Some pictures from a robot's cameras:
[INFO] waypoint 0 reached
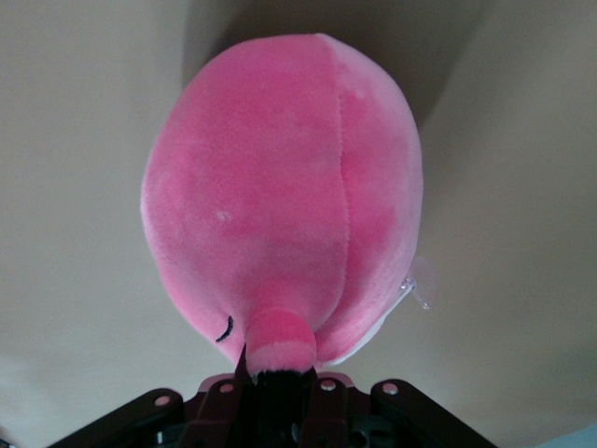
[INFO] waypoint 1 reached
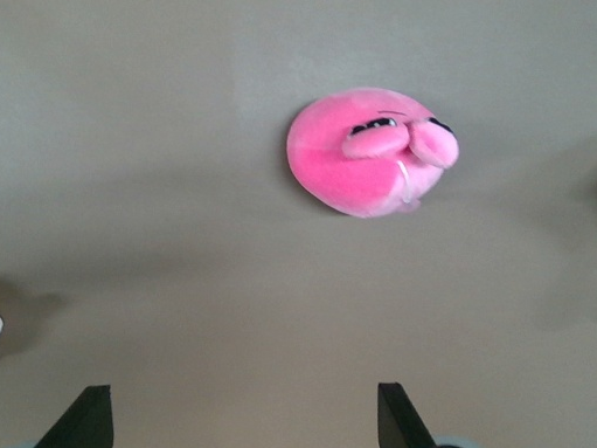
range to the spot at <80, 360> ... 651 mm.
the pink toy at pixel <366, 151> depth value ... 440 mm.
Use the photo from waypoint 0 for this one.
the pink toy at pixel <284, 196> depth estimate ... 149 mm.
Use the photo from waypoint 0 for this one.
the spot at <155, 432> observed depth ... 102 mm.
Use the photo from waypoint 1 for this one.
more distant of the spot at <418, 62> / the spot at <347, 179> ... The spot at <418, 62>.
